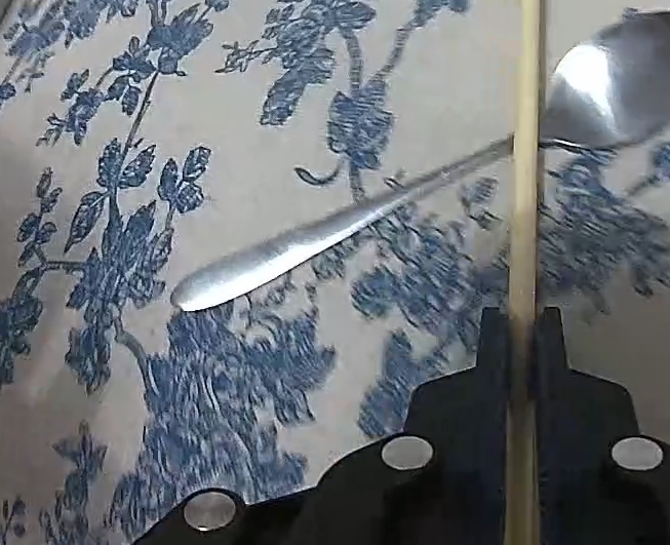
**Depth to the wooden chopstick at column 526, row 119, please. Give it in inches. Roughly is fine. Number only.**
5

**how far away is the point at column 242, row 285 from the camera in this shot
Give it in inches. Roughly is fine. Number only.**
6

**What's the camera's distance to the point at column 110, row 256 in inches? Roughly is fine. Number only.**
7

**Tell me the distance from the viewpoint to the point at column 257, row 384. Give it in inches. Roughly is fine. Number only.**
6

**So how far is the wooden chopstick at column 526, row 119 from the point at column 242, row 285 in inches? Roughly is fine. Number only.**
3

